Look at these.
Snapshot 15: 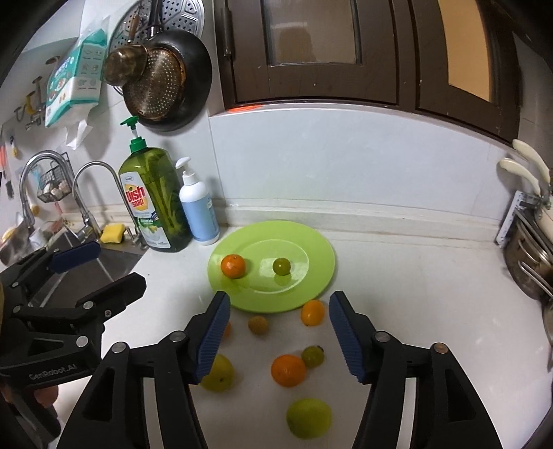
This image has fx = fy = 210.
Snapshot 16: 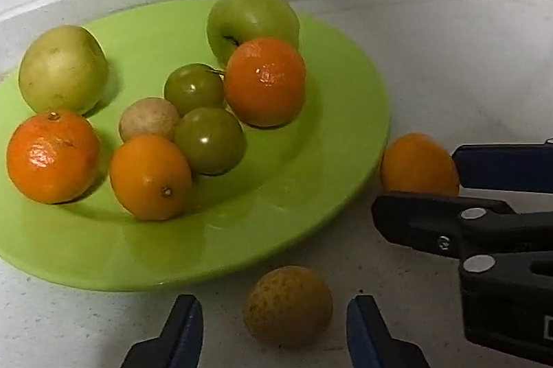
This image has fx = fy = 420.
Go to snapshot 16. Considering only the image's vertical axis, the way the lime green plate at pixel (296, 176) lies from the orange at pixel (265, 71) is down.
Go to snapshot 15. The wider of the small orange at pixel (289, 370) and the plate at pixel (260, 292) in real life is the plate.
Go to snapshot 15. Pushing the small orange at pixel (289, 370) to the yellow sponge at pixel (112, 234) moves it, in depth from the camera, farther
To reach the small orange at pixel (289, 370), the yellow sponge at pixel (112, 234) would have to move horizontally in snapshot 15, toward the right.
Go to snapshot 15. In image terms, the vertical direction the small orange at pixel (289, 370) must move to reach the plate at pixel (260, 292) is up.
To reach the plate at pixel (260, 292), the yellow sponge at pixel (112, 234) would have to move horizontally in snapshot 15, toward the right.
